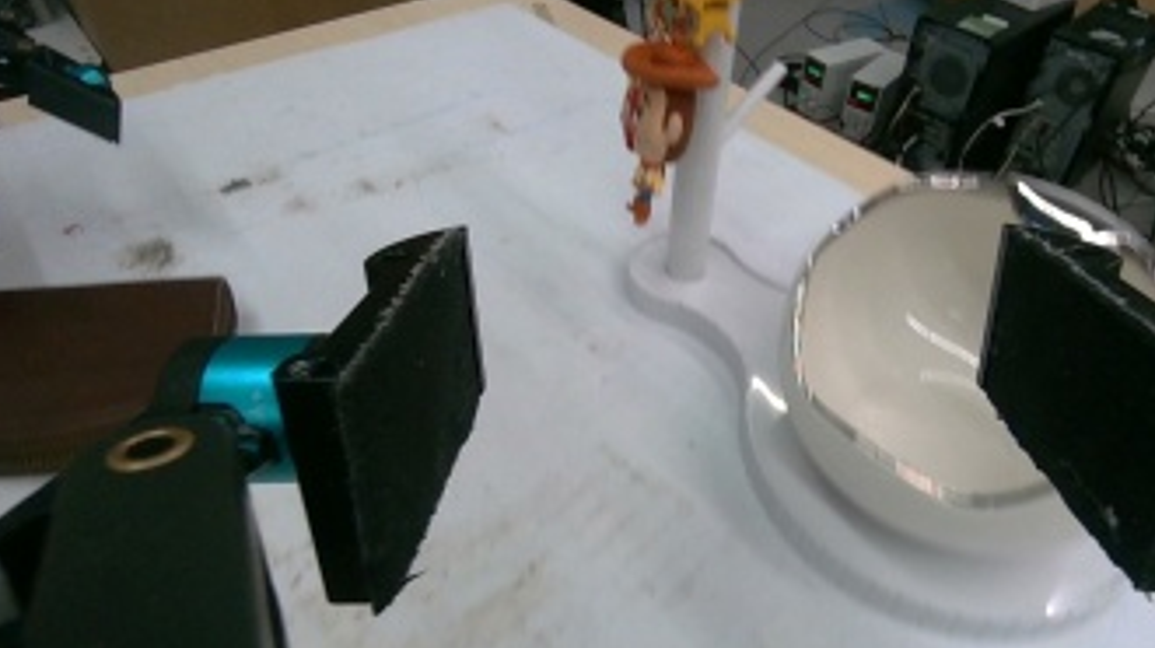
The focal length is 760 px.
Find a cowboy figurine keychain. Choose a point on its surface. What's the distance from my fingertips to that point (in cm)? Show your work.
Where the fingertips would meet: pixel (731, 362), depth ≈ 11.2 cm
Cowboy figurine keychain: pixel (670, 71), depth ≈ 27.4 cm
Ahead = object depth - fingertip depth = 27.4 - 11.2 = 16.2 cm
Right of the fingertips ≈ -0.9 cm
Down from the fingertips ≈ -9.5 cm
Distance = √(ahead² + right² + down²) = √(16.2² + (-0.9)² + (-9.5)²) = 18.8 cm
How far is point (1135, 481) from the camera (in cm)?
8.6
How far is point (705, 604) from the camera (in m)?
0.267
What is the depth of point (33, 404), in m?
0.278
